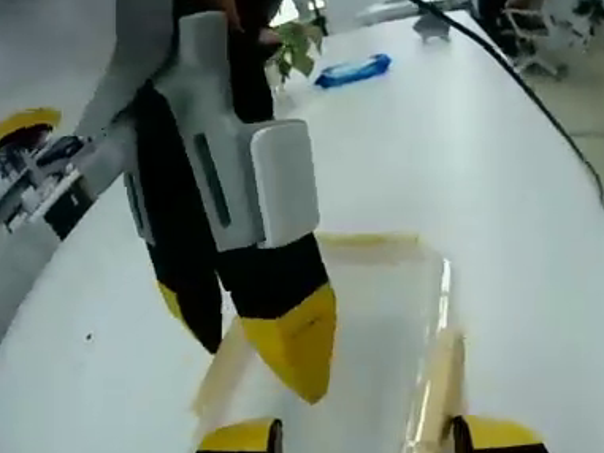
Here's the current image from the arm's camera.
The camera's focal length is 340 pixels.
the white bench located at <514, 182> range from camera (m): 0.275
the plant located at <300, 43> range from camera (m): 0.704
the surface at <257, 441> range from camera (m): 0.084
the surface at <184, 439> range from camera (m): 0.212
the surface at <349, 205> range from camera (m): 0.346
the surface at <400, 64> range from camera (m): 0.726
